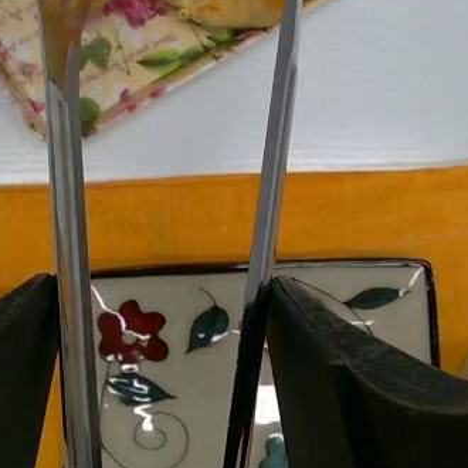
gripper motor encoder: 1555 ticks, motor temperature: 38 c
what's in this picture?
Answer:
a gripper with two long metal fingers is over a dark-rimmed dish with flowers and leaves on an orange cloth, with a floral tray on a white surface behind it.
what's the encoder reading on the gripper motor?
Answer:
1555 ticks
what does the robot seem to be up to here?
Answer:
reaching over tableware, exact task unclear
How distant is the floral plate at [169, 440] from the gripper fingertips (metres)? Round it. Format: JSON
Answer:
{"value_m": 0.20}
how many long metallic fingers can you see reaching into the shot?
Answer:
two
